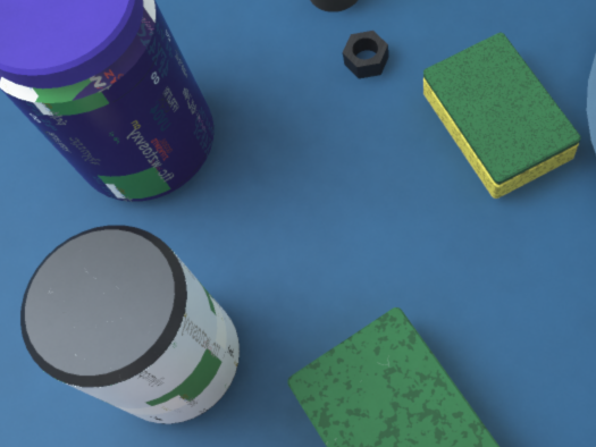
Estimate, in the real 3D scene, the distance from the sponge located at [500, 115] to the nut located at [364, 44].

Approx. 107 mm.

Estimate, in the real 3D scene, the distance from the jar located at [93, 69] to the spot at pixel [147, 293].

Approx. 109 mm.

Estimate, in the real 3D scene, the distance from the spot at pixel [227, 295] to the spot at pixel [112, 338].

Approx. 124 mm.

